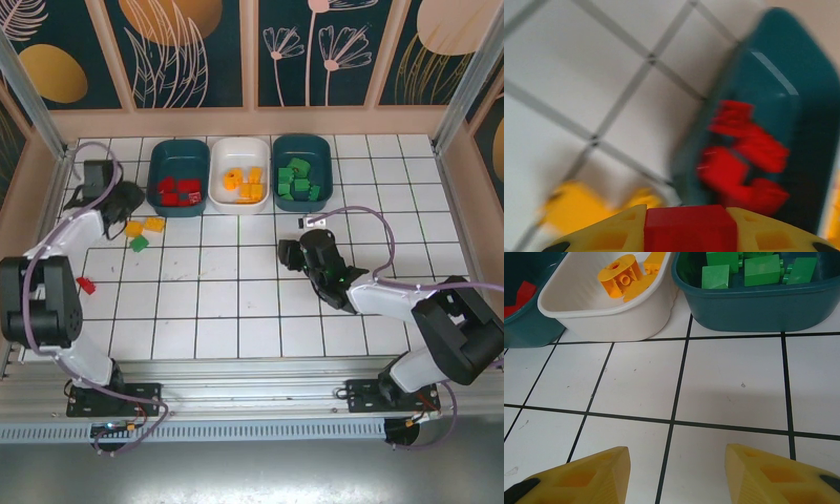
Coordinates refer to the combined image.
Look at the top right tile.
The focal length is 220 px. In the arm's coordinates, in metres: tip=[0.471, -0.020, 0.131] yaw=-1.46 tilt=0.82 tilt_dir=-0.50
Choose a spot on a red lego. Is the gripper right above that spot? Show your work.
Red lego: pixel (691, 240)
Spot straight below the gripper: (687, 218)
Gap right in the picture: about -0.011 m
Gap up in the picture: about -0.003 m
Picture right, in the arm's axes = (cos(yaw), sin(yaw)) = (cos(-1.46), sin(-1.46)) = (0.111, -0.994)
Picture up, in the arm's axes = (-sin(yaw), cos(yaw)) = (0.994, 0.111)
Move = gap right * picture right + gap up * picture up = -0.011 * (0.111, -0.994) + (-0.003) * (0.994, 0.111) = (-0.004, 0.011) m
New position = tip + move = (0.471, -0.020) + (-0.004, 0.011) = (0.467, -0.009) m
Distance to move = sqrt((-0.004)^2 + 0.011^2) = 0.012 m
Lined up (within 0.02 m)? 0.012 < 0.02, so yes
